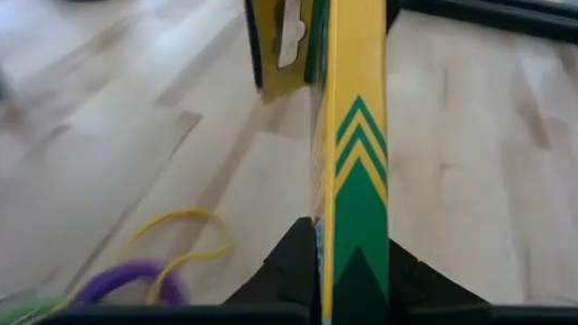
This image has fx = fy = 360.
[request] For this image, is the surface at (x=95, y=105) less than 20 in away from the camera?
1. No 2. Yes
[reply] 2.
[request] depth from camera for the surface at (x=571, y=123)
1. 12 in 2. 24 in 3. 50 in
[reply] 1.
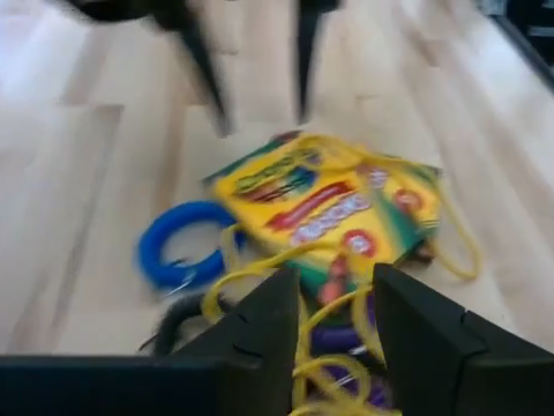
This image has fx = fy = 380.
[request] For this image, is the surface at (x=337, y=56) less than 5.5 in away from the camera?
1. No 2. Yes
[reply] 1.
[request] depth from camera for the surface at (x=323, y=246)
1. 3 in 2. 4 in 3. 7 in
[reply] 3.
